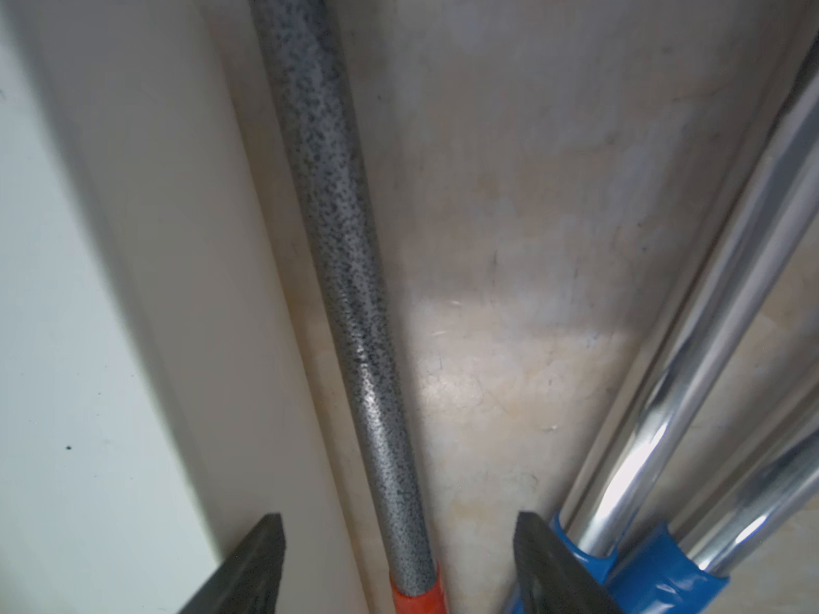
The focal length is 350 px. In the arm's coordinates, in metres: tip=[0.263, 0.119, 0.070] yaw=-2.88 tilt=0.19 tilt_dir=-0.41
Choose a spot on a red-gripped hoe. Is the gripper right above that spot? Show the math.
Red-gripped hoe: pixel (342, 258)
Going straight down, the gripper lands at: (424, 394)
Offset right in the picture: about -0.025 m
Offset up in the picture: about 0.058 m
Picture right, in the arm's axes = (cos(yaw), sin(yaw)) = (cos(-2.88), sin(-2.88)) = (-0.966, -0.259)
Picture up, in the arm's axes = (-sin(yaw), cos(yaw)) = (0.259, -0.966)
Move = offset right * picture right + offset up * picture up = -0.025 * (-0.966, -0.259) + 0.058 * (0.259, -0.966) = (0.039, -0.050) m
Goal = tip + move = (0.263, 0.119) + (0.039, -0.050) = (0.302, 0.069) m
Length of the move = sqrt(0.039^2 + (-0.050)^2) = 0.063 m
Lined up (within 0.02 m)? 0.063 >= 0.02, so no
